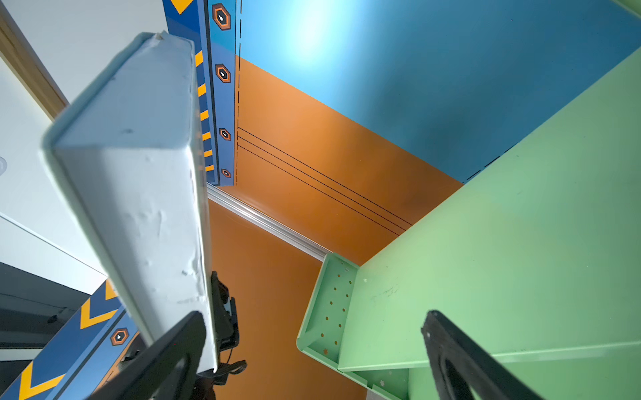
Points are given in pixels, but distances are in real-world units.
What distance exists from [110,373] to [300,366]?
567mm

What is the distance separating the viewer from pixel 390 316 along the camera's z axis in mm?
328

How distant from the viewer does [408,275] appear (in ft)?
1.09

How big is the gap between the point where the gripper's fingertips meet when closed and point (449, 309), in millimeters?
207

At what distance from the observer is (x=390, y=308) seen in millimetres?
336

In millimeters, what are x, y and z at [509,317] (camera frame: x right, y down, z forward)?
(155, 90, 177)

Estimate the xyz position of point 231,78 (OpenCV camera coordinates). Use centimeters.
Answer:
(-20.5, -27.5, 56.4)

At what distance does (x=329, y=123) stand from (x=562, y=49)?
1.306 ft

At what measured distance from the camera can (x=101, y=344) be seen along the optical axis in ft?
2.20

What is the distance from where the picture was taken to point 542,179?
0.20 meters

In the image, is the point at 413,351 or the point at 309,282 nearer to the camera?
the point at 413,351

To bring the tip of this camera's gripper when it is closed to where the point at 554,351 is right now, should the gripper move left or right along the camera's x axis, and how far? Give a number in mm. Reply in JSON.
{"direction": "right", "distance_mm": 153}

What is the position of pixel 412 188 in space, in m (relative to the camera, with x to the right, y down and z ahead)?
(0.264, -0.018, 0.600)

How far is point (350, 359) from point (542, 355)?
0.29 metres

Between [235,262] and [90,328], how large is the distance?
44.2cm

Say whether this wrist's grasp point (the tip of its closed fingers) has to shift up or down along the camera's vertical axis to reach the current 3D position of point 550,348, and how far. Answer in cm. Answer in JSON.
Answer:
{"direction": "down", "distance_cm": 4.2}

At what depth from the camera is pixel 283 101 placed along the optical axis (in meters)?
0.56

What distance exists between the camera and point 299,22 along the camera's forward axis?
0.42 metres

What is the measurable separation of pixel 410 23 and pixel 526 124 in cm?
27.0

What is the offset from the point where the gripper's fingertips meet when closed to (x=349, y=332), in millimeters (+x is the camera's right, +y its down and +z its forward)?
(68, 193, 333)

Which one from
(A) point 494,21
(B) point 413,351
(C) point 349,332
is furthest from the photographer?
(C) point 349,332

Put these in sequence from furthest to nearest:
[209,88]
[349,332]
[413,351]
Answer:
1. [209,88]
2. [349,332]
3. [413,351]

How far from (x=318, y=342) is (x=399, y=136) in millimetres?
436

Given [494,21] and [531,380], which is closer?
[531,380]

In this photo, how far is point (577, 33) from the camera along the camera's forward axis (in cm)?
31.1

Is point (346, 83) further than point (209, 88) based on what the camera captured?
No

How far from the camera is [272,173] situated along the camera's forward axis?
30.42 inches
